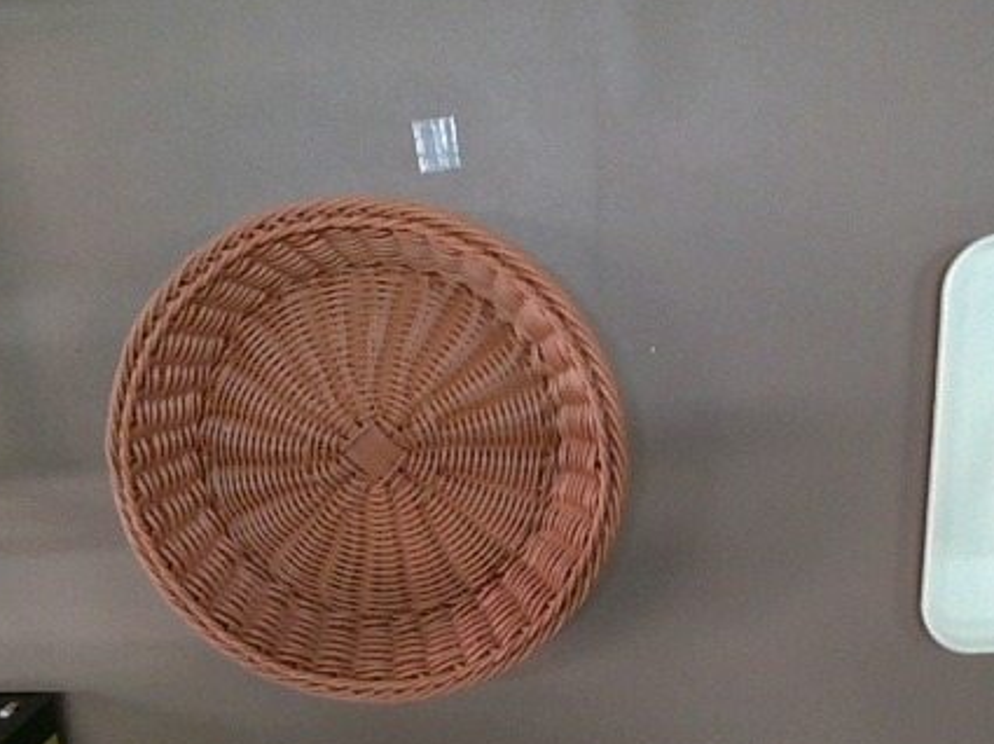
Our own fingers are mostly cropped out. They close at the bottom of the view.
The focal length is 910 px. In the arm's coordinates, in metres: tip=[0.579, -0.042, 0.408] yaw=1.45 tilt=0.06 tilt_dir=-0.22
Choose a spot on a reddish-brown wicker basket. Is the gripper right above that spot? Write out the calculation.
Reddish-brown wicker basket: pixel (368, 445)
Going straight down, the gripper lands at: (510, 392)
Gap right in the picture ~ -0.088 m
Gap up in the picture ~ -0.032 m
Picture right, in the arm's axes = (cos(yaw), sin(yaw)) = (cos(1.45), sin(1.45)) = (0.121, 0.993)
Picture up, in the arm's axes = (-sin(yaw), cos(yaw)) = (-0.993, 0.121)
Move = gap right * picture right + gap up * picture up = -0.088 * (0.121, 0.993) + (-0.032) * (-0.993, 0.121) = (0.021, -0.091) m
Target = tip + move = (0.579, -0.042) + (0.021, -0.091) = (0.600, -0.133) m
Length of the move = sqrt(0.021**2 + (-0.091)**2) = 0.093 m
Lined up (within 0.02 m)? 0.093 >= 0.02, so no
